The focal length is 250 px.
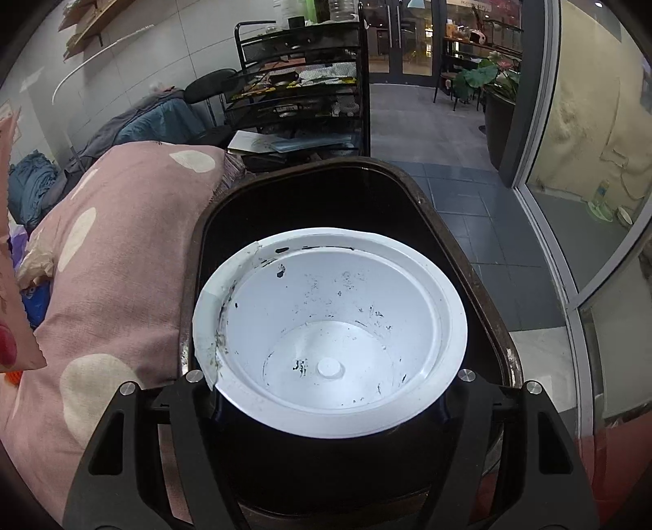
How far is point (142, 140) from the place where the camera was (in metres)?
0.70

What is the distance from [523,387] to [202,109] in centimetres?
145.2

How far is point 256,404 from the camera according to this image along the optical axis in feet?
0.20

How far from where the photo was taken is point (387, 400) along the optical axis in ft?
0.21

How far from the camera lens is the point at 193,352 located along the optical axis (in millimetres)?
144

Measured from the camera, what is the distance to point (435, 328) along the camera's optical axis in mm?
84

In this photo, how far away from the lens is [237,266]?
101 mm

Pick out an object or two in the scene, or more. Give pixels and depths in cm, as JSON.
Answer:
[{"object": "black trash bin", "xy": [448, 244], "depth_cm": 17.1}]

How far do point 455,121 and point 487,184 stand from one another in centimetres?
137.8

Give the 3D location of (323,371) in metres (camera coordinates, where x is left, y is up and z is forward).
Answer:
(0.003, -0.049, 0.106)

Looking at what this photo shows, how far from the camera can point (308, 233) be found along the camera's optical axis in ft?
0.38

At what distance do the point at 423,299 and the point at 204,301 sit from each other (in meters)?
0.09

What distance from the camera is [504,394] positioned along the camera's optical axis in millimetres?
65

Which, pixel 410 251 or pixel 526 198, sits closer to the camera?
pixel 410 251

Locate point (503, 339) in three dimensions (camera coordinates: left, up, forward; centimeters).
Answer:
(-10.5, -4.6, 12.1)

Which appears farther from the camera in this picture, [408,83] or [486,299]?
[408,83]

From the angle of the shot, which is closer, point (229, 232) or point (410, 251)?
point (410, 251)
